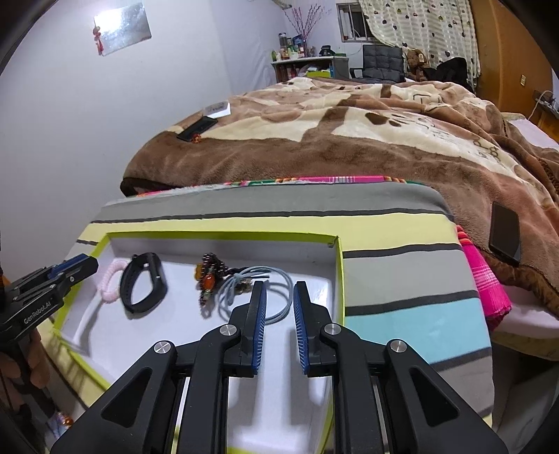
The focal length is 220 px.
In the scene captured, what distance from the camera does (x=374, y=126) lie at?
0.508m

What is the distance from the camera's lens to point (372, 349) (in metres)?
0.068

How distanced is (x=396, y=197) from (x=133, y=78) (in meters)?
1.644

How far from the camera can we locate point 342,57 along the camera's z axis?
63.36 inches

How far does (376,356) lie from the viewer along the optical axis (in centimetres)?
6.4

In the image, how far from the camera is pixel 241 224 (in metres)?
0.224

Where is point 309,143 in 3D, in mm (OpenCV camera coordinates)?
(75, -222, 487)

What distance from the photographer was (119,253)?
0.227 metres

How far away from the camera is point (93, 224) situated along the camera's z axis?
308 millimetres

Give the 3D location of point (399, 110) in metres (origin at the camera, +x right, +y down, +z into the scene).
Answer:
(0.461, -0.471, 0.619)

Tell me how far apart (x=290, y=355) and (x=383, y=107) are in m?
0.849

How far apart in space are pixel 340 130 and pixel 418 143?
8.52 inches

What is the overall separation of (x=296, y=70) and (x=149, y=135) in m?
1.744

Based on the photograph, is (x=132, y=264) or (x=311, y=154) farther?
(x=311, y=154)

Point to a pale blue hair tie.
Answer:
(280,293)

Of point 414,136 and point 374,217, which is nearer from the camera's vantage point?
point 374,217

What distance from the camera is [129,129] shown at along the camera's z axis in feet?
3.481

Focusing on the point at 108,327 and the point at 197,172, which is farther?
the point at 197,172
